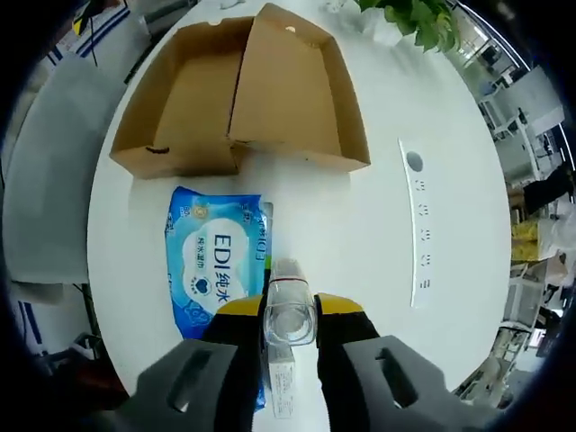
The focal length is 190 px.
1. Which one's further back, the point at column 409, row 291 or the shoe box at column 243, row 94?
I think the point at column 409, row 291.
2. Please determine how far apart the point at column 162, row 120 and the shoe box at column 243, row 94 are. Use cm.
About 18.2 cm.
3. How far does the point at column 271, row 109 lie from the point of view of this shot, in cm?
Roughly 18.4 cm from the viewpoint.
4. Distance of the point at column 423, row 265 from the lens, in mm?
244 mm or so.
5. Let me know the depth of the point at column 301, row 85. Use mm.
Somewhere near 223 mm.
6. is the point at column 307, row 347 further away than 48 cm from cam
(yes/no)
No.
